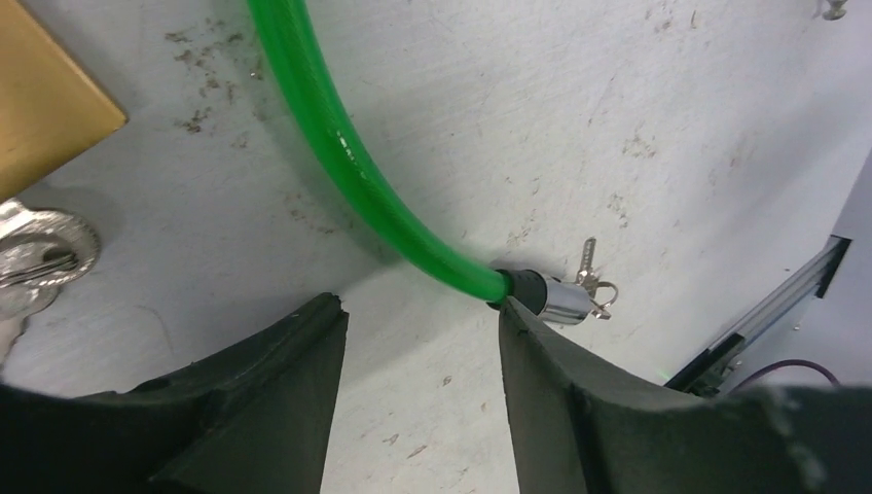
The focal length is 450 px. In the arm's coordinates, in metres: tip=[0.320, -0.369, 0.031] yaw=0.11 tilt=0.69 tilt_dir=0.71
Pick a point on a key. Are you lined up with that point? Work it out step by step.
Key: pixel (26, 301)
Where the gripper would land if lowered straight down: (392, 279)
Error right in the picture ≈ -0.095 m
Error up in the picture ≈ 0.029 m (measured in the arm's xy plane; from this camera angle, the point appears below the landing spot)
Picture right, in the arm's axes = (cos(yaw), sin(yaw)) = (cos(0.11), sin(0.11)) = (0.994, 0.110)
Picture up, in the arm's axes = (-sin(yaw), cos(yaw)) = (-0.110, 0.994)
Move = error right × picture right + error up × picture up = -0.095 × (0.994, 0.110) + 0.029 × (-0.110, 0.994) = (-0.098, 0.018) m
Target = tip + move = (0.320, -0.369) + (-0.098, 0.018) = (0.222, -0.351) m
Length of the move = √((-0.098)² + 0.018²) = 0.100 m
Lined up (within 0.02 m)? 0.100 ≥ 0.02, so no
